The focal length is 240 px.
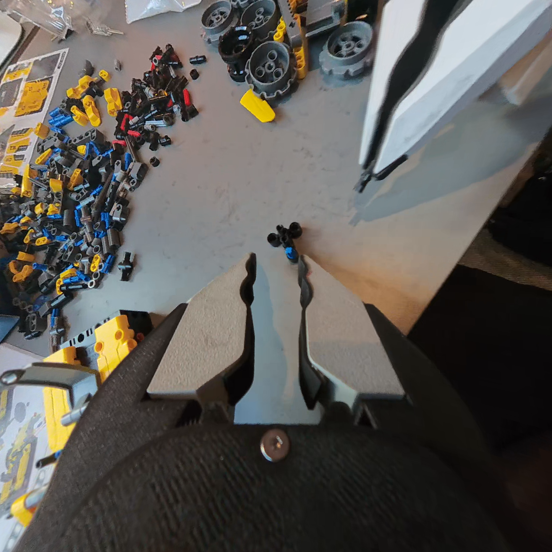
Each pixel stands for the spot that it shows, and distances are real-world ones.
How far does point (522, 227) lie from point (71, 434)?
0.800 metres

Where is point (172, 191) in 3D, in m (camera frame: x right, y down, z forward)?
(-0.087, -0.071, 0.202)

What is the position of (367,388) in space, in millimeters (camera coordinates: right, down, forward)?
(25, 30, 64)

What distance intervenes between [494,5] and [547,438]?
0.787 ft

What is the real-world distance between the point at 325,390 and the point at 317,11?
264 millimetres

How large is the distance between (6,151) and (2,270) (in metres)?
0.162

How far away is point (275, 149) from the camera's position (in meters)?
0.181

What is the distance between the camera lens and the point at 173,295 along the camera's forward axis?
0.594 ft

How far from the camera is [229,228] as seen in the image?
178 mm

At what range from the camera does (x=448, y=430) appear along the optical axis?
5.5 cm

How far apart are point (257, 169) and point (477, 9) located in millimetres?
131

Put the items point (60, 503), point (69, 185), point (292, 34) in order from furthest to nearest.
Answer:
point (69, 185), point (292, 34), point (60, 503)

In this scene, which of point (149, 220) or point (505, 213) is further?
point (505, 213)

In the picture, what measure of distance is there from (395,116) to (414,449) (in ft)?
0.382

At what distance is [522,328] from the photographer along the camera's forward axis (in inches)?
7.28

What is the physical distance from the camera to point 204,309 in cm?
9.1

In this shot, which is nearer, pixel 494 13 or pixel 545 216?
pixel 494 13

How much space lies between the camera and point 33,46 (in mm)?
332

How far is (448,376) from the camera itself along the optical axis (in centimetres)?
19.2

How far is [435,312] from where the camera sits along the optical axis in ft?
0.676

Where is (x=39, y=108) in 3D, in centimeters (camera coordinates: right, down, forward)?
(-28.6, -20.3, 29.4)

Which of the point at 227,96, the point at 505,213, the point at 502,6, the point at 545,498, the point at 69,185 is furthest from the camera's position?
the point at 505,213
